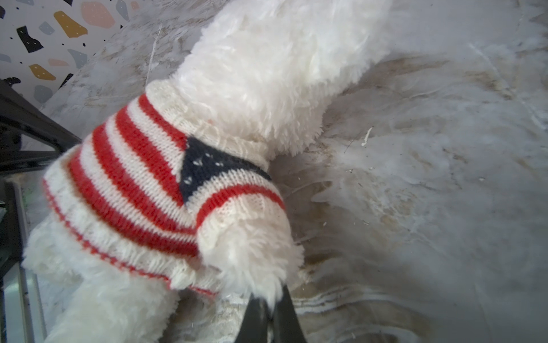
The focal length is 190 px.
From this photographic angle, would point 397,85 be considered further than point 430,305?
Yes

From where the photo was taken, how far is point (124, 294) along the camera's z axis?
0.11 metres

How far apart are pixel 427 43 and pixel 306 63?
0.490ft

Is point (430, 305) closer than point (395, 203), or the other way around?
point (430, 305)

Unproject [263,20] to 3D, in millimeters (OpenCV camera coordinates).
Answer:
(-4, -82, 114)

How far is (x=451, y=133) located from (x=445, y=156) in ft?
0.06

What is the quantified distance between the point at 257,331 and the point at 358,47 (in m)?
0.13

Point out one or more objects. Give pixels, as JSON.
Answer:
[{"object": "paw", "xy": [249, 258]}]

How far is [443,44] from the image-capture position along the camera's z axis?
0.17 meters

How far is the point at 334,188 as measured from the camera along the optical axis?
0.496ft

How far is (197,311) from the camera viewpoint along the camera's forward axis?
5.76 inches

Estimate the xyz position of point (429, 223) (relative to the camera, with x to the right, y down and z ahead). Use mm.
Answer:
(103, 33, 123)

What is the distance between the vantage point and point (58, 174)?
0.338 ft

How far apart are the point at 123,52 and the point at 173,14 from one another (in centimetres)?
13.0

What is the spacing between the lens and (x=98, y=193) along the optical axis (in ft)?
0.32

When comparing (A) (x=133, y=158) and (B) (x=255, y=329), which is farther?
(A) (x=133, y=158)

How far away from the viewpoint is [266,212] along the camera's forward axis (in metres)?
0.09

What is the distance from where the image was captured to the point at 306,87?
0.12 meters
